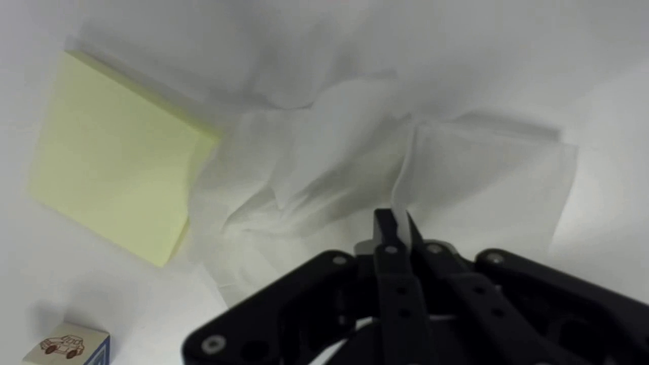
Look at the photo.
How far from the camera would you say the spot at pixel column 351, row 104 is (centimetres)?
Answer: 16.4
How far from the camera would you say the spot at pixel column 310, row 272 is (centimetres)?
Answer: 11.4
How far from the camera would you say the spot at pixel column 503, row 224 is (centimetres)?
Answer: 17.4
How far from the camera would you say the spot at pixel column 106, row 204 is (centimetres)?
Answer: 18.7
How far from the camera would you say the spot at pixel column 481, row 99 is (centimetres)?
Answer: 16.0
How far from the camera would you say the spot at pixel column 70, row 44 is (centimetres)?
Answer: 16.7
